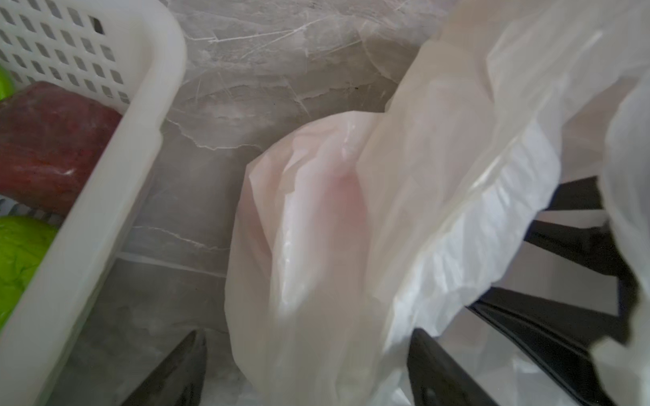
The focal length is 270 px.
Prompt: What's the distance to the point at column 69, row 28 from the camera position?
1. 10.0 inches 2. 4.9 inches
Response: 2

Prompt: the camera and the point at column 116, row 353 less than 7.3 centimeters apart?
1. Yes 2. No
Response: 2

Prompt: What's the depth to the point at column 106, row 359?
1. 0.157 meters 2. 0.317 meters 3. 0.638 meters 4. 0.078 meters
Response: 1

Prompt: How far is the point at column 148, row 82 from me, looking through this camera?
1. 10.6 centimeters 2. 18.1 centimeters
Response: 1

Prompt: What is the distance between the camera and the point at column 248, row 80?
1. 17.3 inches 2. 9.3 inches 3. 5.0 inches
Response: 2

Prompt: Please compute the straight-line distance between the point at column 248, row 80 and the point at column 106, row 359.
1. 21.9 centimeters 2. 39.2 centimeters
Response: 1

